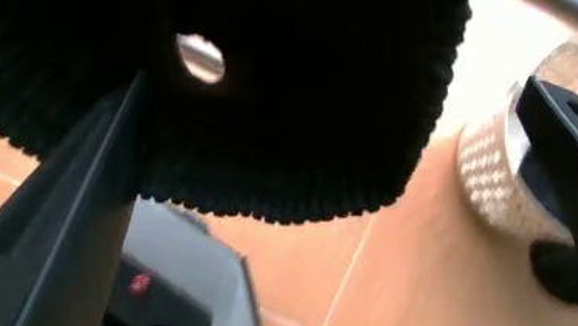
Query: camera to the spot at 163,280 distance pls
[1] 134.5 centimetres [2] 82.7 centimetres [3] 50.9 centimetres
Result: 2
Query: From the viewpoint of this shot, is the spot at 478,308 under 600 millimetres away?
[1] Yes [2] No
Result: 2
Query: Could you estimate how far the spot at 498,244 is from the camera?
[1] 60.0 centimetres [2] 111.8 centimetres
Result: 2
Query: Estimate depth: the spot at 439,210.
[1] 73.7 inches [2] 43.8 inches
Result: 2
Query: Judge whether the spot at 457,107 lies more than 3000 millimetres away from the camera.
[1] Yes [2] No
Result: 2
